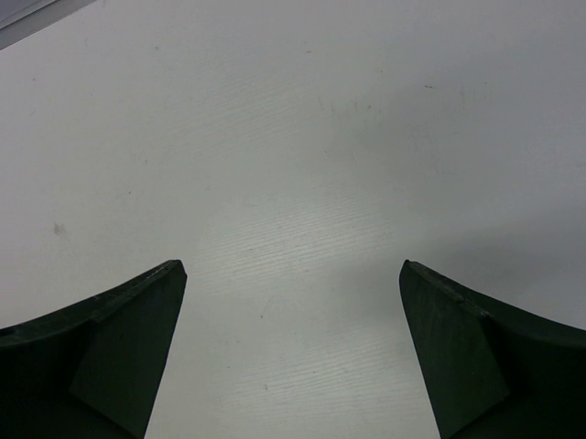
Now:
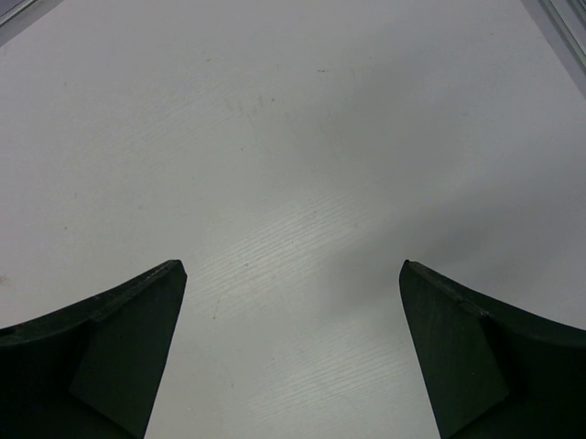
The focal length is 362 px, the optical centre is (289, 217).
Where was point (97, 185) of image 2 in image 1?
[169, 156]
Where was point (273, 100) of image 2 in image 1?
[369, 107]
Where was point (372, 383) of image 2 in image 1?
[413, 422]
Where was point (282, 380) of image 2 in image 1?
[319, 395]
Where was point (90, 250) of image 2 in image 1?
[149, 220]
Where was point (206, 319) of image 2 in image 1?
[253, 316]
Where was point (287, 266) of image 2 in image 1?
[348, 282]
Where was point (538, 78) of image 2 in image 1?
out of view
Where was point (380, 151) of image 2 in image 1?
[475, 185]
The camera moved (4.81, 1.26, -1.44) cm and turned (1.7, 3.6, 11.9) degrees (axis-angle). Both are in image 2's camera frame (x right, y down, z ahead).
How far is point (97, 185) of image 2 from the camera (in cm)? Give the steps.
In image 1: (169, 156)
Lens distortion: small
With the camera's turn undone = (169, 156) rotated by (-1.7, -3.6, -11.9) degrees = (135, 195)
Disparity in x = 135 - 97 = 38 px
Pixels from centre = 135 - 289 = -154 px
Depth = (focal length * move right - pixels from centre * move ahead) / disparity = (362 * 4.81 - (-154) * (-1.44)) / 38 = (1741.22 - 221.76) / 38 = 1519.46 / 38 = 40.0 cm
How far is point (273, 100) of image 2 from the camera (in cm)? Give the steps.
In image 1: (369, 107)
Lens distortion: small
With the camera's turn undone = (369, 107) rotated by (-1.7, -3.6, -11.9) degrees = (322, 108)
Disparity in x = 322 - 273 = 49 px
Pixels from centre = 322 - 289 = 33 px
Depth = (focal length * move right - pixels from centre * move ahead) / disparity = (362 * 4.81 - 33 * (-1.44)) / 49 = (1741.22 - (-47.52)) / 49 = 1788.74 / 49 = 36.5 cm
